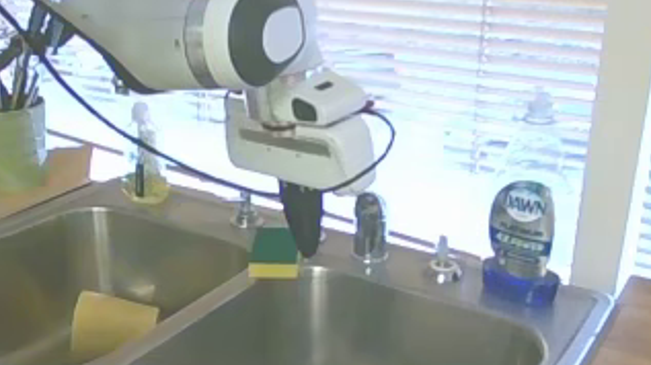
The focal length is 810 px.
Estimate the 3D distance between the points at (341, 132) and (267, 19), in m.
0.139
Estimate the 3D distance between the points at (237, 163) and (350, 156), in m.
0.184
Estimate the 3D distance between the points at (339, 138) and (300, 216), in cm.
13.7
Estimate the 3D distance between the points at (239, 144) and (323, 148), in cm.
13.5
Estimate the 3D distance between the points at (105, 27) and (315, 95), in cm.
20.6
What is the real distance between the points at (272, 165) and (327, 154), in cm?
9.0
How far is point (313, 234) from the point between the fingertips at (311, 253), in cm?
3.1
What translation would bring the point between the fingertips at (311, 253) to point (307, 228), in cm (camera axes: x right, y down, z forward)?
-0.6, -2.7, -3.4
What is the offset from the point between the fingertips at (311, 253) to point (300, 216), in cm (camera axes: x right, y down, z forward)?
-1.3, -4.1, -3.5
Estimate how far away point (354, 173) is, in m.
0.790
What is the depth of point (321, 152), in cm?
81.0
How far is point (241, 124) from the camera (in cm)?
88.6
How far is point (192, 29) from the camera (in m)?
0.695
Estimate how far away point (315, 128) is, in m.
0.785
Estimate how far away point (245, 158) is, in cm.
90.7
